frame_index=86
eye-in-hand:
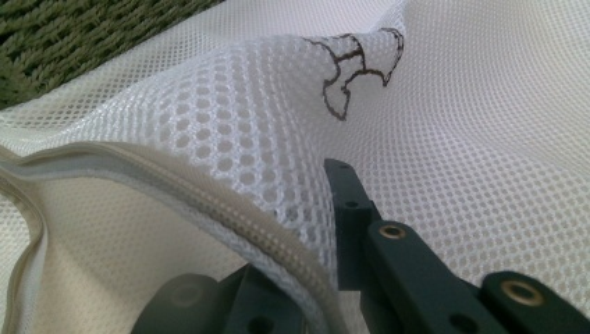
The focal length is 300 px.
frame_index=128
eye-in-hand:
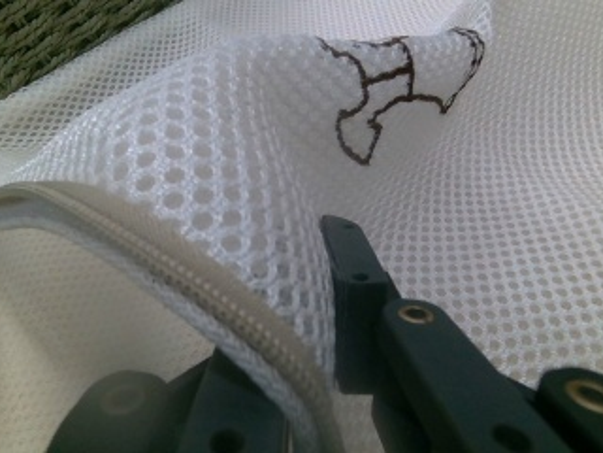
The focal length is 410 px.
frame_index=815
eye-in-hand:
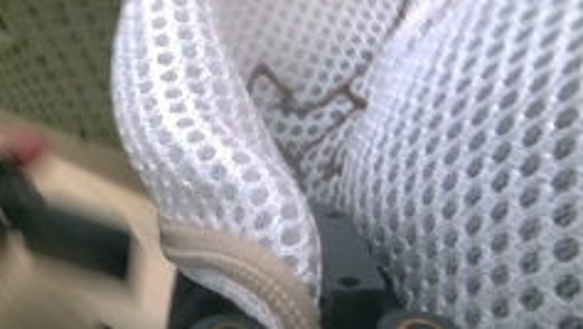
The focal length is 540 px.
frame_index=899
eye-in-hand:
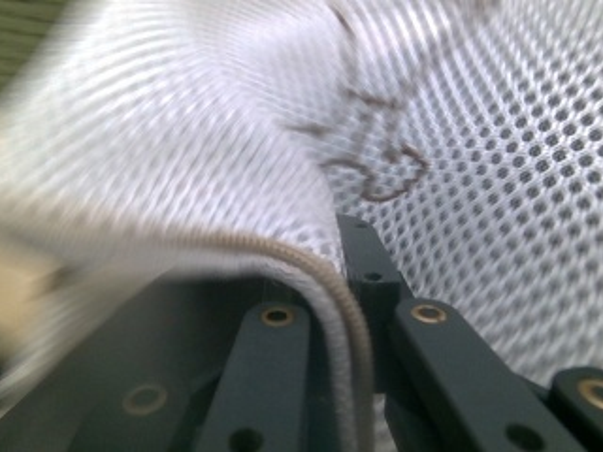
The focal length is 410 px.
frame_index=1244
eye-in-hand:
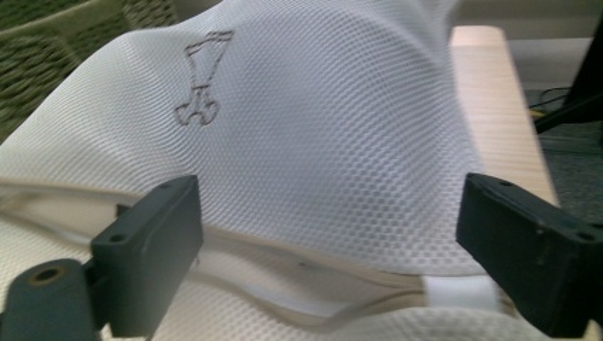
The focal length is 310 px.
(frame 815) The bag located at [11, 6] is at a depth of 29 centimeters.
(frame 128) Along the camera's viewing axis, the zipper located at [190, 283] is 6 centimeters out.
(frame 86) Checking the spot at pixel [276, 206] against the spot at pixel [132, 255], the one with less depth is the spot at pixel [276, 206].
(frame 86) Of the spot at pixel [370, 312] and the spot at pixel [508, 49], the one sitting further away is the spot at pixel [508, 49].
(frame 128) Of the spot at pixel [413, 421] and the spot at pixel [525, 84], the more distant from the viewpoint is the spot at pixel [525, 84].
